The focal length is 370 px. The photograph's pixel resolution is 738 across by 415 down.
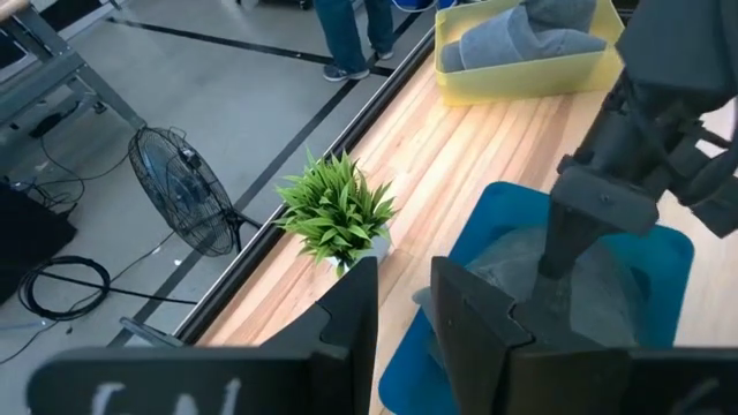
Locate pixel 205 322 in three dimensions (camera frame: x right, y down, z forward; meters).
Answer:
(-0.215, 0.144, 0.481)

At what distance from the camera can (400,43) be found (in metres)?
2.524

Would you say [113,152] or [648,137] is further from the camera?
[113,152]

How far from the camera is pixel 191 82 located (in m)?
2.801

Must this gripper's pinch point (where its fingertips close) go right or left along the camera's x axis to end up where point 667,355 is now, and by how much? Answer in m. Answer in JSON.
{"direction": "right", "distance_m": 0.017}

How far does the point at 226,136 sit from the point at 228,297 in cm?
200.1

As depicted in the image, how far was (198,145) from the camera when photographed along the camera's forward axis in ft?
7.492

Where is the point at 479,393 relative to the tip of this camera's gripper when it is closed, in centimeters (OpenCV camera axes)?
(1.0, 1.6, -3.8)

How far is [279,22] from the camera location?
310.0cm

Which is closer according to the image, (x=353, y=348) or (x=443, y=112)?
(x=353, y=348)

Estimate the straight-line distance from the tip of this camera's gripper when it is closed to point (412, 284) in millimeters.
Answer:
346

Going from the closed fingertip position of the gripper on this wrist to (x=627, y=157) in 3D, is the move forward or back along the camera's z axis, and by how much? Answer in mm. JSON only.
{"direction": "forward", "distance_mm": 131}

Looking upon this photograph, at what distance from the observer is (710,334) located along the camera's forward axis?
0.348m

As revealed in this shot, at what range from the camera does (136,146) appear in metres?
1.406

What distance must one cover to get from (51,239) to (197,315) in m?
1.996

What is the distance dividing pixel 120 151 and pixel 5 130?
59.7cm

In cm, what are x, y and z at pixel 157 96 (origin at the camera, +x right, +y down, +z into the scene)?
(-161.5, -86.5, 278.6)

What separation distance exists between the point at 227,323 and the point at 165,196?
1196 mm

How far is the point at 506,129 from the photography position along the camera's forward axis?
55.5cm

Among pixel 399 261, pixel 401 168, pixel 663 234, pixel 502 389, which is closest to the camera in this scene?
pixel 502 389

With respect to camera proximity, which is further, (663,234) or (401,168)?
(401,168)

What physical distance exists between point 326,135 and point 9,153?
191.8 centimetres

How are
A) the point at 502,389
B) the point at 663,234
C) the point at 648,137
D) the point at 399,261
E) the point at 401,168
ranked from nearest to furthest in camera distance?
the point at 502,389
the point at 648,137
the point at 663,234
the point at 399,261
the point at 401,168

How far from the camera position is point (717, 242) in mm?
395

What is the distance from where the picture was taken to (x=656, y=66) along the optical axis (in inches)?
7.57

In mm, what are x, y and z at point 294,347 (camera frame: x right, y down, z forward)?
(-12, 22, 59)

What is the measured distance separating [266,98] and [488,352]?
2.605m
